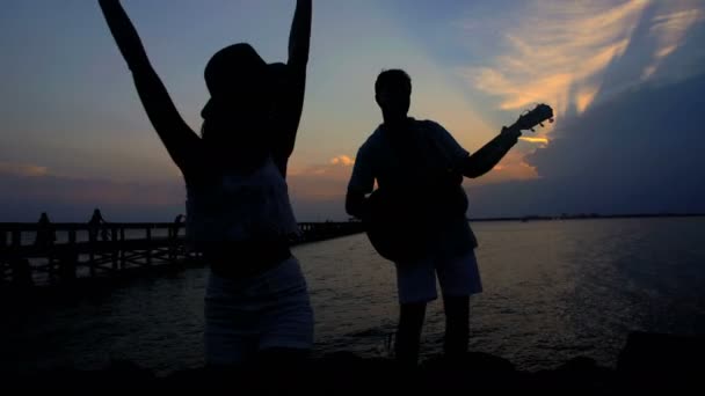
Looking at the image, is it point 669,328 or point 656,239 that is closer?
point 669,328

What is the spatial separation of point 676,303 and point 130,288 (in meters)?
17.1

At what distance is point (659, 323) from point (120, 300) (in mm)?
14093

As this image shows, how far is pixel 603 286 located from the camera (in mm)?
16469

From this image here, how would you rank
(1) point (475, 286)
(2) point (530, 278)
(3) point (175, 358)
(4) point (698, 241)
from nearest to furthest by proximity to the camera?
(1) point (475, 286), (3) point (175, 358), (2) point (530, 278), (4) point (698, 241)

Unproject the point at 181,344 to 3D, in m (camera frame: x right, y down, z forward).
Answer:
(-3.05, 2.62, 8.73)

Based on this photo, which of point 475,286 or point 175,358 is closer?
point 475,286

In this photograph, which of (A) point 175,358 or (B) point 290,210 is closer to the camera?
(B) point 290,210

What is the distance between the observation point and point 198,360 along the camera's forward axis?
7.59 meters

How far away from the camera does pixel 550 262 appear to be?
2627cm

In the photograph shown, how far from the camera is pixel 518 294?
14.3 metres

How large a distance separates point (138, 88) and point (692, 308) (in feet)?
47.0

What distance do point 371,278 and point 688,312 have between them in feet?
34.7

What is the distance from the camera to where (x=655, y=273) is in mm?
19531

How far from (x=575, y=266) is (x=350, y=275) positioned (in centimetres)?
1112

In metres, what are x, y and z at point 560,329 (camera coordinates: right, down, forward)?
(4.09, 2.59, 9.63)

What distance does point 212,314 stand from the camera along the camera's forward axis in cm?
158

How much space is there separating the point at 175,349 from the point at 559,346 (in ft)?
21.4

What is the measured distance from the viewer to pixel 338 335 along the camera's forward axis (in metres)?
9.31

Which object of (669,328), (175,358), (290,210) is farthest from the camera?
(669,328)

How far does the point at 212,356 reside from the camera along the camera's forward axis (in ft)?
5.11

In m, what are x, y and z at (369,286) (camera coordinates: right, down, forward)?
(0.58, 3.05, 16.83)

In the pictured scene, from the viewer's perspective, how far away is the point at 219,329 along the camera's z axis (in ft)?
5.12
